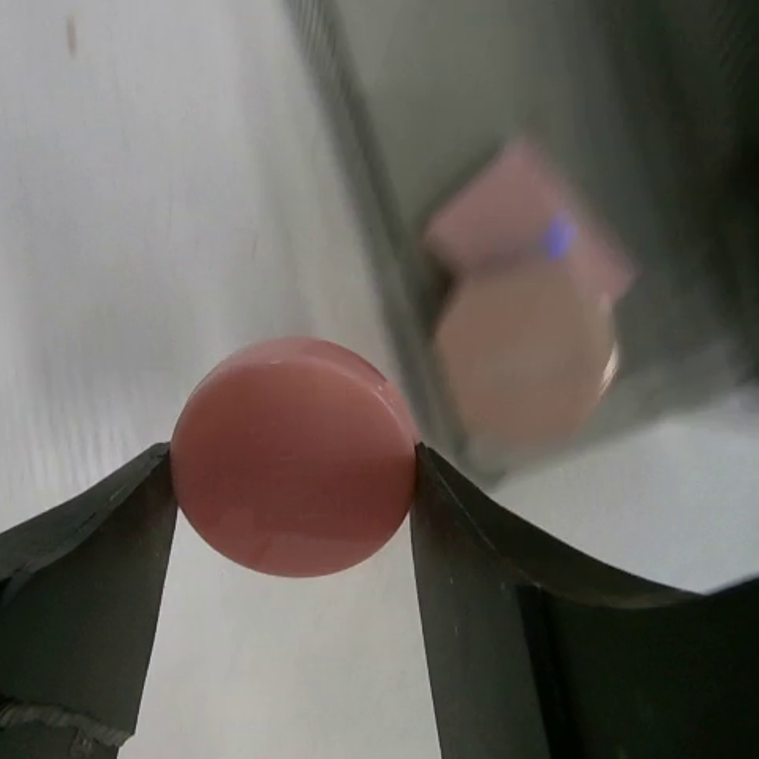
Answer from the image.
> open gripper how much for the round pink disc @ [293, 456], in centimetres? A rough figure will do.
5 cm
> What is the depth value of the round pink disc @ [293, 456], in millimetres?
133 mm
